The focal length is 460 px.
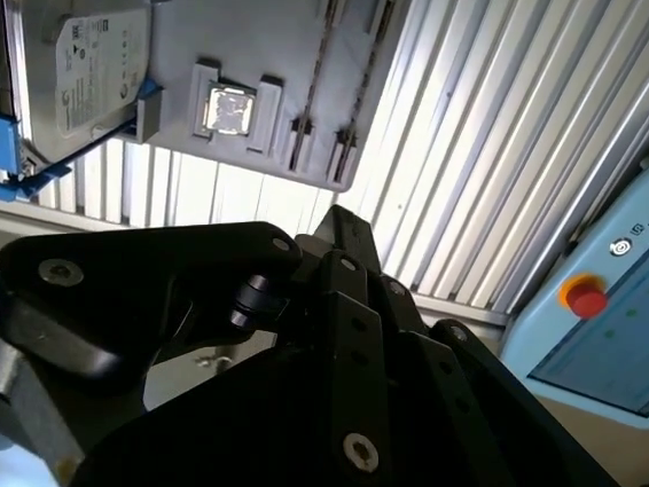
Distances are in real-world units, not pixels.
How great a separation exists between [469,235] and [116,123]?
30.0 cm

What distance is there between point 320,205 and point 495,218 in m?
0.15

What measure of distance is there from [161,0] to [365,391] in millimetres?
311

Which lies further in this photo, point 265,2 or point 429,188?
point 429,188

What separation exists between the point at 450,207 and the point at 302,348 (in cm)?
33.0

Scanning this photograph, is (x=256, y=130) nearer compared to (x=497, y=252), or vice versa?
(x=256, y=130)

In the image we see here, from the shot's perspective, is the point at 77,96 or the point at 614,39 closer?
the point at 77,96

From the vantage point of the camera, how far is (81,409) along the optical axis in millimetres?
67

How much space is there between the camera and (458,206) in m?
0.39

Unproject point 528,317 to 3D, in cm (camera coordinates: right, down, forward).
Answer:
(18.4, 6.7, 40.8)

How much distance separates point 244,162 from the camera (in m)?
0.37

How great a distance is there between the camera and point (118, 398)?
0.07 metres

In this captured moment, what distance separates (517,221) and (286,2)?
0.854 feet

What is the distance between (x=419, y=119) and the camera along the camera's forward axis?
356 millimetres

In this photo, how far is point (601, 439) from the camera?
1.825ft

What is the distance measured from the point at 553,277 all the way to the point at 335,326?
0.36 metres

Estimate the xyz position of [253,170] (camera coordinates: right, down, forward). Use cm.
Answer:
(-5.8, -6.0, 37.2)

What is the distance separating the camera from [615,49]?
326mm

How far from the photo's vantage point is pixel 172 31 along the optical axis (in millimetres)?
320

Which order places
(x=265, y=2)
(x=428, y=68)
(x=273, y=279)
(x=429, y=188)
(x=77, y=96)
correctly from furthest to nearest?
(x=429, y=188) → (x=428, y=68) → (x=265, y=2) → (x=77, y=96) → (x=273, y=279)

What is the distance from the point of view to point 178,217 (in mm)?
405

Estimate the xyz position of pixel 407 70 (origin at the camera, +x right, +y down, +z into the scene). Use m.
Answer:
(0.062, -0.128, 0.338)

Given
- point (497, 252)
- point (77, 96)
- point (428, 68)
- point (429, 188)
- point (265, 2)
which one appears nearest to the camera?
point (77, 96)
